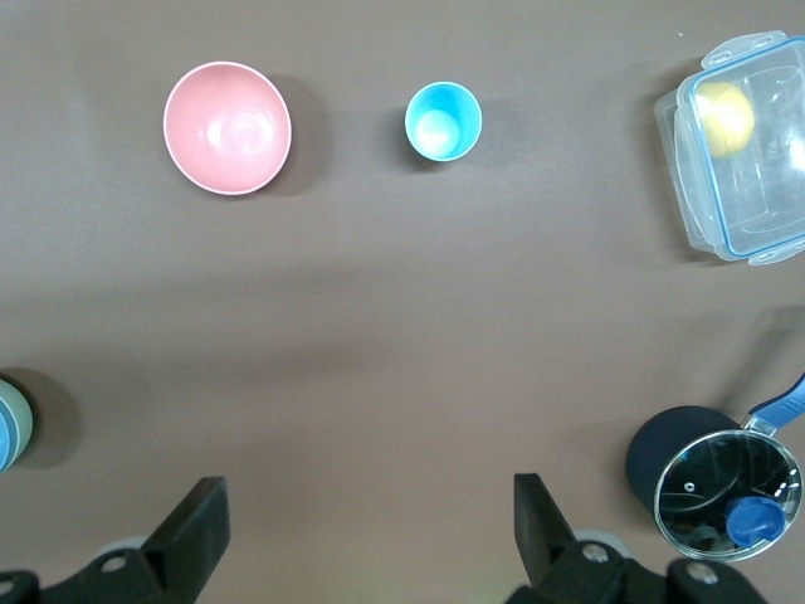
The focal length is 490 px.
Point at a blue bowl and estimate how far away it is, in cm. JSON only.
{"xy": [443, 116], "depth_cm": 55.5}
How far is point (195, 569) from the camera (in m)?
0.125
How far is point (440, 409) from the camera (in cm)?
62.7
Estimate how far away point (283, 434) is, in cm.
63.3
